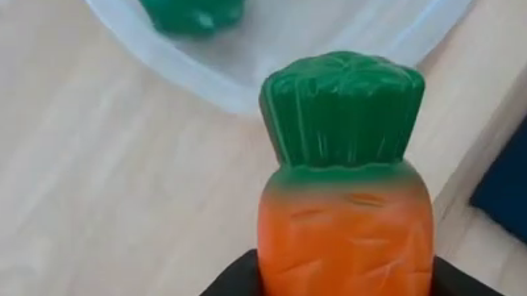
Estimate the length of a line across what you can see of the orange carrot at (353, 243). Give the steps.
Real size ~ 3.5 cm
Endpoints: (258, 243), (432, 243)
Apparent size = 432 - 258 = 174 px
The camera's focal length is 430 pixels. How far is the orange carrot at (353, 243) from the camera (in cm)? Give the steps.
Depth = focal length * real size / apparent size = 430 * 3.5 / 174 = 8.6 cm
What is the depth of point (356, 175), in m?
0.08
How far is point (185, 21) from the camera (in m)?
0.18
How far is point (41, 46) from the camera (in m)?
0.21
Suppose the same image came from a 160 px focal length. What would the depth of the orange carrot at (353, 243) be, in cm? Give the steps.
Depth = focal length * real size / apparent size = 160 * 3.5 / 174 = 3.2 cm
